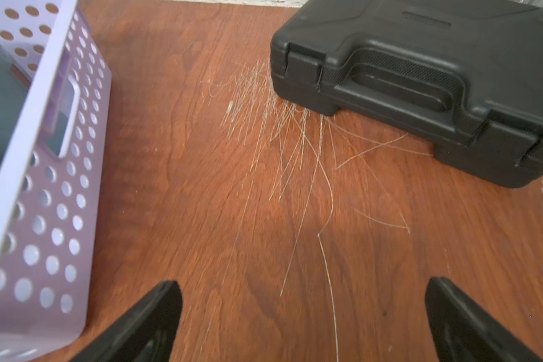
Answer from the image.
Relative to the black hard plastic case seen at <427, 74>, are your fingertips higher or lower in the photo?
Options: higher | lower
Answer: lower
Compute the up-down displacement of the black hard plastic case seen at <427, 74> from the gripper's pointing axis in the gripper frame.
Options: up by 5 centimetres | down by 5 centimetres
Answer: up by 5 centimetres
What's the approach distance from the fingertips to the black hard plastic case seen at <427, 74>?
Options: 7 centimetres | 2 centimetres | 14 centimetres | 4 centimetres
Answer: 14 centimetres
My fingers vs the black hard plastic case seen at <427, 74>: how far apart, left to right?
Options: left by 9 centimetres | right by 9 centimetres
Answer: right by 9 centimetres
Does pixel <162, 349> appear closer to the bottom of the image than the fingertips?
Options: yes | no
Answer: yes
